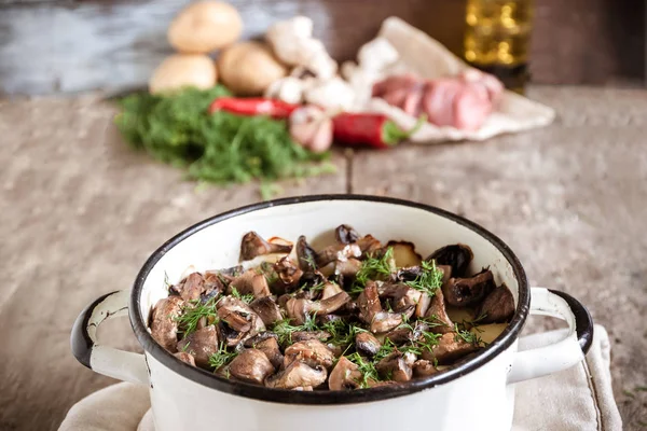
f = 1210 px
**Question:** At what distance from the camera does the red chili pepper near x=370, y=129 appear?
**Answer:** It's 131.1 cm away.

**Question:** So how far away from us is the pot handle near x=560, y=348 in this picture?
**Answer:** The depth is 58.8 cm.

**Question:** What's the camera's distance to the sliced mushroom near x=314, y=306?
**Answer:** It's 63.0 cm away.

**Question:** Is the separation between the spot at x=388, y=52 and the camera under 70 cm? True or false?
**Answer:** False

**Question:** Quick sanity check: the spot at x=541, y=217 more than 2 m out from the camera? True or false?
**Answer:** False

